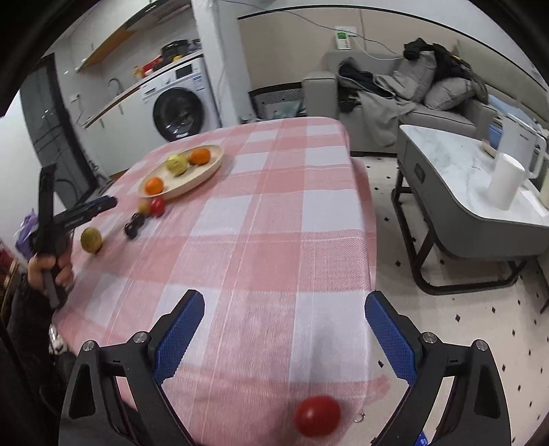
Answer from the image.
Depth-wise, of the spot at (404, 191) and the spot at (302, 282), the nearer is the spot at (302, 282).
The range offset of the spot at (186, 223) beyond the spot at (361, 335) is 5.2 inches.
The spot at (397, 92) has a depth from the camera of 35.6 inches.
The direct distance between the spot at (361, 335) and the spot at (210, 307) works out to 5.3 inches.
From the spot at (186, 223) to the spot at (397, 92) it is 52.7 inches.
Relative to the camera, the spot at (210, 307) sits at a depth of 7.1 inches.
